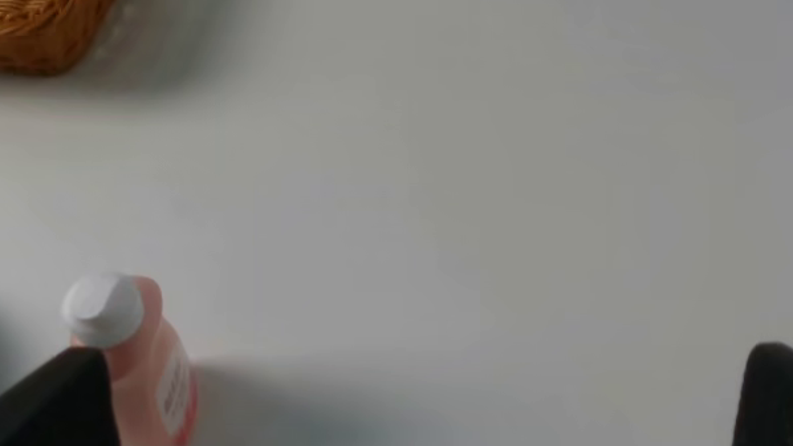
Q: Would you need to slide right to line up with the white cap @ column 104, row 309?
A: No
